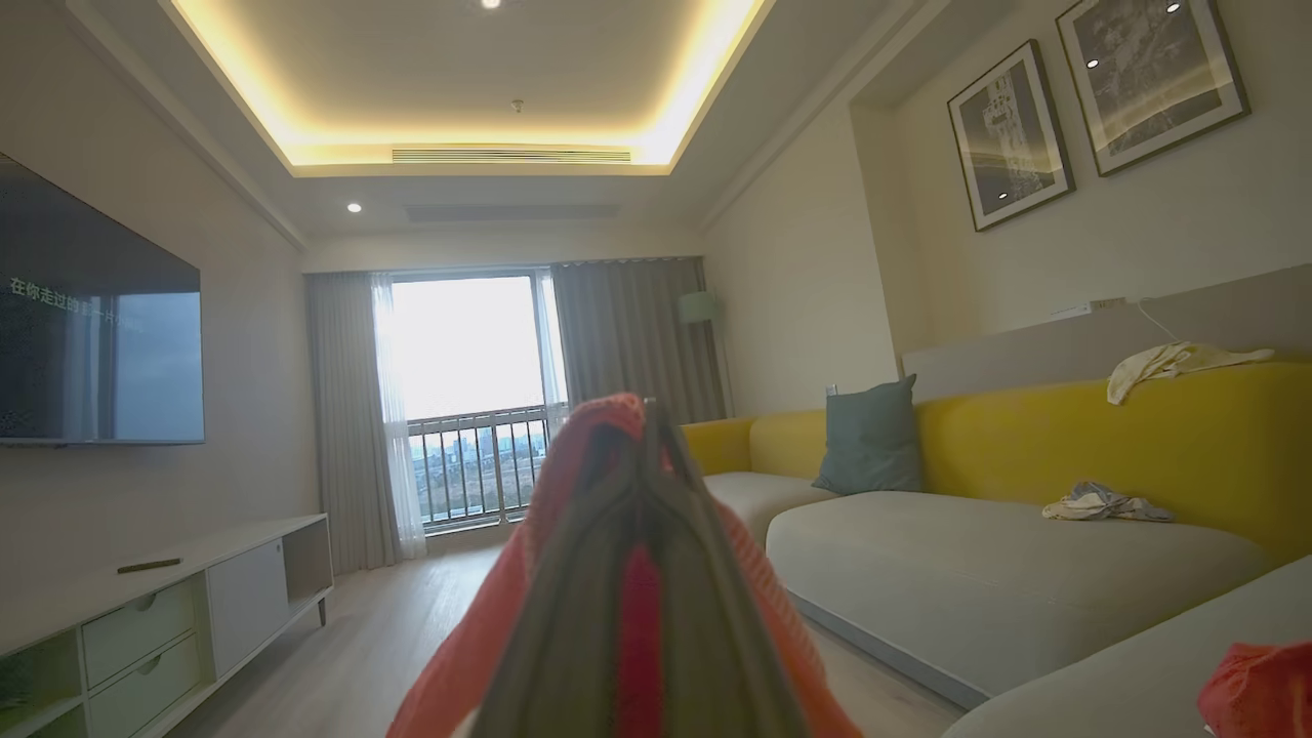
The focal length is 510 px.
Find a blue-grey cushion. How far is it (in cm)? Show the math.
Pixel: (870, 435)
Endpoints: (826, 437), (917, 433)
Span in the image = sqrt((917 - 826)^2 + (437 - 433)^2) = 91 px
Physical span: about 36.4 cm
Depth = focal length * physical span / span in the image = 510 * 36.4 / 91 = 204.0 cm
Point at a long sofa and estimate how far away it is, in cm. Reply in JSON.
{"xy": [1025, 574], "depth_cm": 91.2}
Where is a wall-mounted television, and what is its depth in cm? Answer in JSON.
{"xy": [96, 339], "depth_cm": 133.5}
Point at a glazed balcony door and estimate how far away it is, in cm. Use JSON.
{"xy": [467, 347], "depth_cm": 353.7}
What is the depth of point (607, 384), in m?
3.640
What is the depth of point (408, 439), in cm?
333.3
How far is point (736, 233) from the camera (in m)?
3.558
